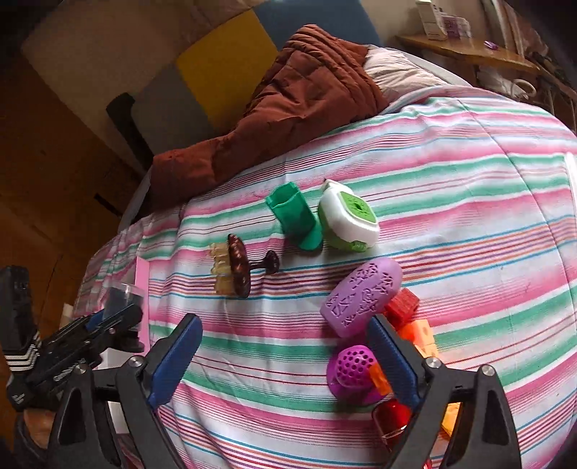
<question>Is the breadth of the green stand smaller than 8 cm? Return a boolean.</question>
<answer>True</answer>
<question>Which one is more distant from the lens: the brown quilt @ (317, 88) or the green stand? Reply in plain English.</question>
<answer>Of the brown quilt and the green stand, the one sitting further away is the brown quilt.</answer>
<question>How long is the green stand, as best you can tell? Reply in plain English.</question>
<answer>In real life, the green stand is about 7.3 cm long.</answer>
